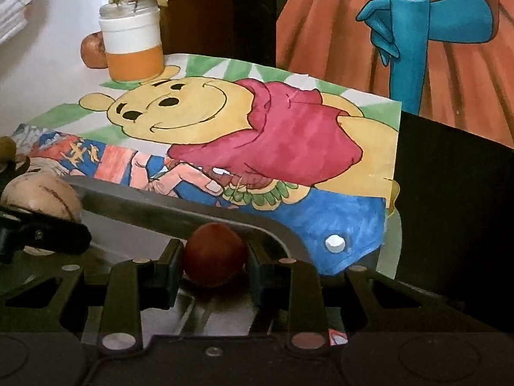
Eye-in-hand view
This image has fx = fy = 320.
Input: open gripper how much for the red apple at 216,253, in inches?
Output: 1.2 in
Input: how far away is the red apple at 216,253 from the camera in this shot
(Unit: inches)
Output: 5.4 in
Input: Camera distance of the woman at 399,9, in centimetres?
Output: 42.6 cm
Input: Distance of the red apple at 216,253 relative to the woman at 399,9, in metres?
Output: 0.520 m
